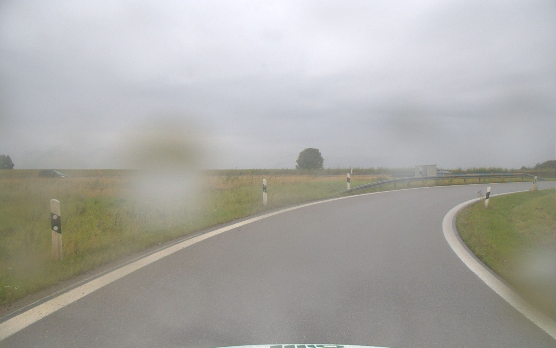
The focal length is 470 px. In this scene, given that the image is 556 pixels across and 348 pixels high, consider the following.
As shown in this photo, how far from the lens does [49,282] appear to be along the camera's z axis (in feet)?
19.7

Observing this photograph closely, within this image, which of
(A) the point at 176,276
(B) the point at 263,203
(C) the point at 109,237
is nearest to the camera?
(A) the point at 176,276

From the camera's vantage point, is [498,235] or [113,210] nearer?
[498,235]

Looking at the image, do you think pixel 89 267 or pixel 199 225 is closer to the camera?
pixel 89 267

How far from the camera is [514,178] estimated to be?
40928mm

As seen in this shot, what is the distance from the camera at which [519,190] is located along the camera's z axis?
26.4m

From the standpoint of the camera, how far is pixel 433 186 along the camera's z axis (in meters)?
30.9

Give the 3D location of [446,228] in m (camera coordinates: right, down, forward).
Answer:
(4.49, 1.48, 12.79)

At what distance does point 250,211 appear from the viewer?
1485cm

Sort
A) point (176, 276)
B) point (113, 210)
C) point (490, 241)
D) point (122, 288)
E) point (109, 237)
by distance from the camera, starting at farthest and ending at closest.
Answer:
point (113, 210) → point (490, 241) → point (109, 237) → point (176, 276) → point (122, 288)

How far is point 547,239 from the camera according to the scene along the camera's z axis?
11409 millimetres

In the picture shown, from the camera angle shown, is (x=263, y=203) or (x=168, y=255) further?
(x=263, y=203)

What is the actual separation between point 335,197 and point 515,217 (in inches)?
303

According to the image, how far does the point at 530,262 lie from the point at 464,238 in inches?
114

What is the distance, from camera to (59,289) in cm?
612

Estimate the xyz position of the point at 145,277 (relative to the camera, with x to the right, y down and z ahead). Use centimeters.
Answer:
(-184, 136, 628)

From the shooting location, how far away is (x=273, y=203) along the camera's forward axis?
1698cm

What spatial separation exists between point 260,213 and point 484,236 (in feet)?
22.3

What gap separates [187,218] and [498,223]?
29.0ft

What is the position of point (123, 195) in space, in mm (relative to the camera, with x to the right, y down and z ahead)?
(-6873, 986, 20212)

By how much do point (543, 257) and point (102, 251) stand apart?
7652mm

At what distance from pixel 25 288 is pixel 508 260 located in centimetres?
767

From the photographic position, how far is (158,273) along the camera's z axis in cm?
661
